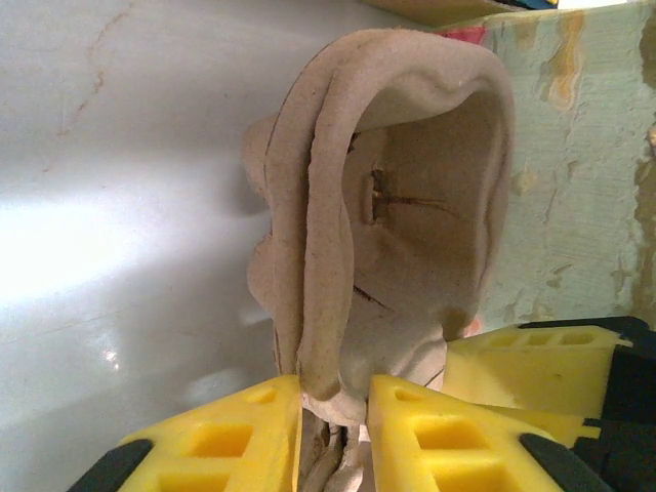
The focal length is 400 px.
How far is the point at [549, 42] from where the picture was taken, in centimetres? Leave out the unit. 14.6
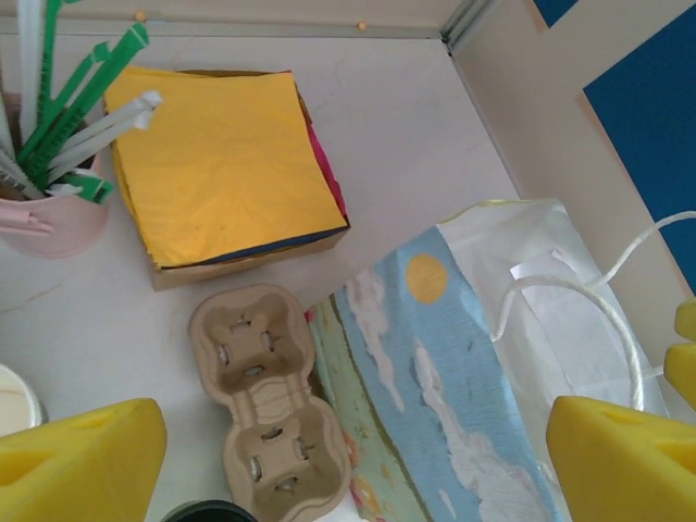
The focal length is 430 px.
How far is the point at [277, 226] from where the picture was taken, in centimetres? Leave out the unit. 43.3
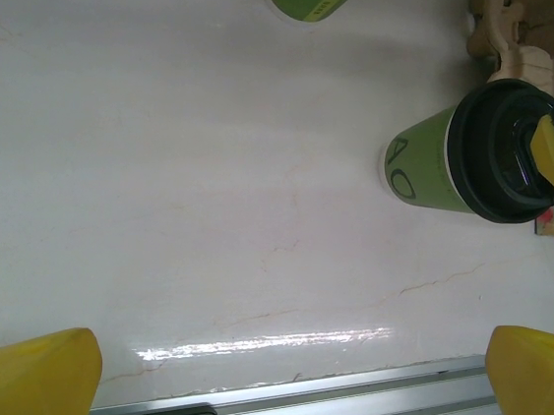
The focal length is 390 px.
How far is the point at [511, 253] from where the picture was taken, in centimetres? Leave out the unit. 36.9
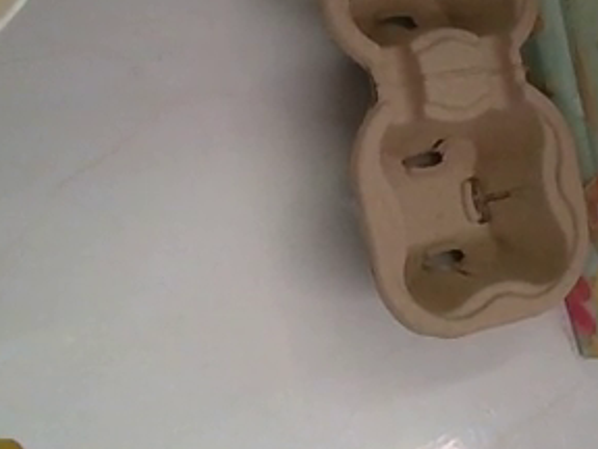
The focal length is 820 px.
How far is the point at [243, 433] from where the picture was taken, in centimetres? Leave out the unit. 34.3
